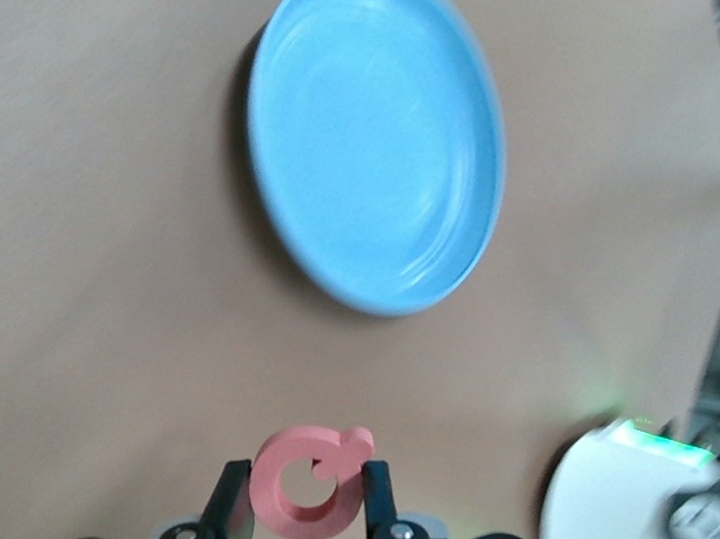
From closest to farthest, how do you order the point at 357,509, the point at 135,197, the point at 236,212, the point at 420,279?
1. the point at 357,509
2. the point at 135,197
3. the point at 236,212
4. the point at 420,279

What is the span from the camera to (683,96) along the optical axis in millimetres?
666

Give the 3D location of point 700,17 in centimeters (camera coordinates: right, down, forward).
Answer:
(43.0, -32.0, 70.2)

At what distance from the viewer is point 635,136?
22.73 inches

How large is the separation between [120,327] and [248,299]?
0.065 meters

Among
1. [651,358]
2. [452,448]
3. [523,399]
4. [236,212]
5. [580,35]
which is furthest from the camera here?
[651,358]

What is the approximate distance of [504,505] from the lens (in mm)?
421

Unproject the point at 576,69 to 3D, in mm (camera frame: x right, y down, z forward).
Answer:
(196, -182, 497)

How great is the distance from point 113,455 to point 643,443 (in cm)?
45.4

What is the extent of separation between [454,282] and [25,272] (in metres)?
0.240

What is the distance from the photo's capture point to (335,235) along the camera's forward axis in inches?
12.02

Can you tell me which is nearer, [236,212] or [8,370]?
[8,370]

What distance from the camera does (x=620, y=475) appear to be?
1.464 feet

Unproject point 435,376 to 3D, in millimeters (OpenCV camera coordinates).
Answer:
(52, 74, 368)

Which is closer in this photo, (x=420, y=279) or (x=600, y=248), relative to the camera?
(x=420, y=279)

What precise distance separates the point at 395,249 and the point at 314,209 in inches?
2.61

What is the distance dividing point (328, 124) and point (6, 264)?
0.179 metres

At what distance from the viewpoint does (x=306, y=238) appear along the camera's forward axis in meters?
0.279

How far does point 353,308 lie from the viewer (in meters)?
0.319

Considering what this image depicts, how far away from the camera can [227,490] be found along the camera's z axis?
0.136 metres

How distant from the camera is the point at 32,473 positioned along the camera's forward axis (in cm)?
20.7

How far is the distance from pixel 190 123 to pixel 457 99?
0.194 m

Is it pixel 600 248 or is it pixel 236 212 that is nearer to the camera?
pixel 236 212
